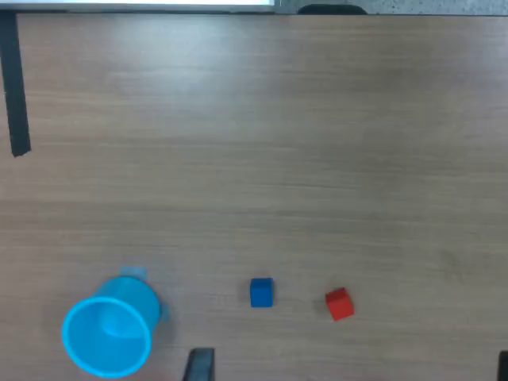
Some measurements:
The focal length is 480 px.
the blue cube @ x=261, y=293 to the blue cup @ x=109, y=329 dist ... 20 centimeters
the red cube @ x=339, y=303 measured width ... 3 centimeters
